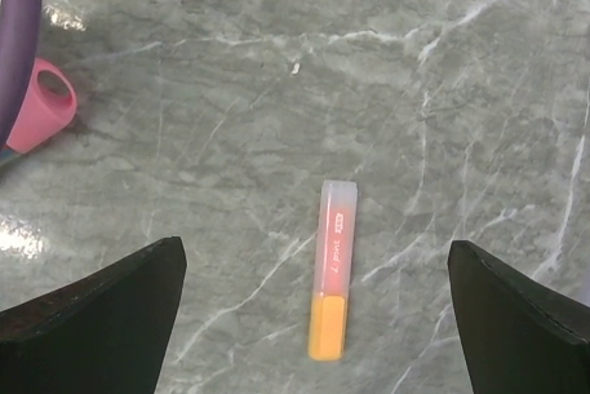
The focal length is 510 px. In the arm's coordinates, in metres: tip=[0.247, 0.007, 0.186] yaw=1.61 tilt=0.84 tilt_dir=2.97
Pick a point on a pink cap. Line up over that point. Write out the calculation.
Pink cap: at (47, 111)
Spot straight below the gripper: (262, 198)
Offset right in the picture: about -0.113 m
Offset up in the picture: about 0.050 m
Picture right, in the arm's axes = (cos(yaw), sin(yaw)) = (cos(1.61), sin(1.61)) = (-0.039, 0.999)
Picture up, in the arm's axes = (-sin(yaw), cos(yaw)) = (-0.999, -0.039)
Move = offset right * picture right + offset up * picture up = -0.113 * (-0.039, 0.999) + 0.050 * (-0.999, -0.039) = (-0.046, -0.115) m
Goal = tip + move = (0.247, 0.007) + (-0.046, -0.115) = (0.201, -0.108) m
Distance to move = sqrt((-0.046)^2 + (-0.115)^2) = 0.124 m
Lined up already (within 0.02 m)? 0.124 >= 0.02, so no
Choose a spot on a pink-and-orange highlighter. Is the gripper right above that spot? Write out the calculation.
Pink-and-orange highlighter: at (340, 195)
Spot straight below the gripper: (262, 198)
Offset right in the picture: about 0.048 m
Offset up in the picture: about 0.002 m
Picture right, in the arm's axes = (cos(yaw), sin(yaw)) = (cos(1.61), sin(1.61)) = (-0.039, 0.999)
Picture up, in the arm's axes = (-sin(yaw), cos(yaw)) = (-0.999, -0.039)
Move = offset right * picture right + offset up * picture up = 0.048 * (-0.039, 0.999) + 0.002 * (-0.999, -0.039) = (-0.004, 0.048) m
Goal = tip + move = (0.247, 0.007) + (-0.004, 0.048) = (0.243, 0.055) m
Distance to move = sqrt((-0.004)^2 + 0.048^2) = 0.048 m
Lined up (within 0.02 m)? 0.048 >= 0.02, so no
